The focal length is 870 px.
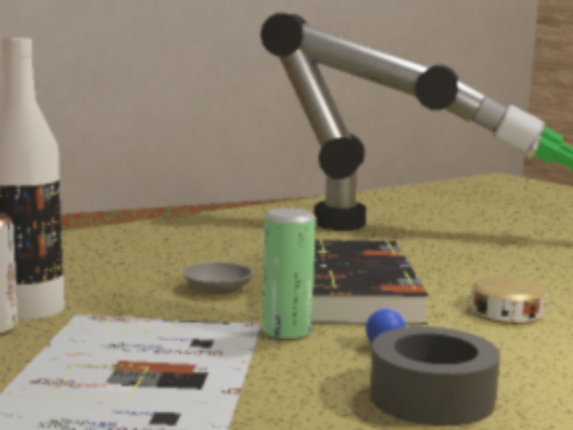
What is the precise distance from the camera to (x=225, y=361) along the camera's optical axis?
2.837ft

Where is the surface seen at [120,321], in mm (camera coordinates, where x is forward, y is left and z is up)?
(971, 184, -118)

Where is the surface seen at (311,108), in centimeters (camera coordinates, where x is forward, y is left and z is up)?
(139.4, -4.0, 16.9)

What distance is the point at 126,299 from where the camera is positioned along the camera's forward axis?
1046 millimetres

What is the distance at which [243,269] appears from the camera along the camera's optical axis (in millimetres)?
1114

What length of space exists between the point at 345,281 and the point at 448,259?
0.29 m

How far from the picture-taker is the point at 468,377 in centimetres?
72.8

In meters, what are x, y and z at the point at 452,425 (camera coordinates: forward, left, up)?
(0.734, -0.141, -0.179)

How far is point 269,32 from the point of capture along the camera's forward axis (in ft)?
4.50

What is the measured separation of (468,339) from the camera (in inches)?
31.63

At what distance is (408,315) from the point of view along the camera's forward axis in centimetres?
98.3

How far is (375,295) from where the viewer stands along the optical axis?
97.4cm

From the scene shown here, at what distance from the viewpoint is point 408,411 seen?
739 mm

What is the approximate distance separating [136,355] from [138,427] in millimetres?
159
